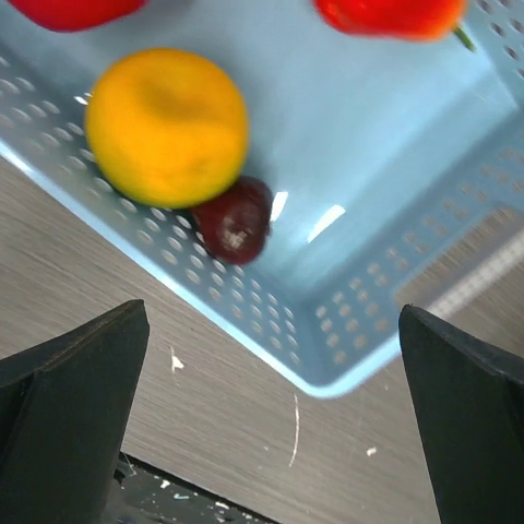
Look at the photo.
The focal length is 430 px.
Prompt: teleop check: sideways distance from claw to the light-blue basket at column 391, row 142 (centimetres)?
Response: Right by 7.1 cm

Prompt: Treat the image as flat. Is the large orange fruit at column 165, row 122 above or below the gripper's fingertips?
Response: Above

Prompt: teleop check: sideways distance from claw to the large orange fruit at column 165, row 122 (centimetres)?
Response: Left by 4.6 cm

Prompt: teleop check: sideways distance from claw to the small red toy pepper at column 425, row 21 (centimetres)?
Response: Right by 7.1 cm

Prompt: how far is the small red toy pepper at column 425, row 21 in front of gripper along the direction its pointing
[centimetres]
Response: About 13.4 cm

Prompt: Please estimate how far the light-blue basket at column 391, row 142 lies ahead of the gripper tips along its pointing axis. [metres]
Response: About 0.144 m

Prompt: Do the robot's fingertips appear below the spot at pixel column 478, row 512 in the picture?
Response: No

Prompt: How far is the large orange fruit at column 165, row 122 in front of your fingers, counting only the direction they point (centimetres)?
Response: About 7.9 cm

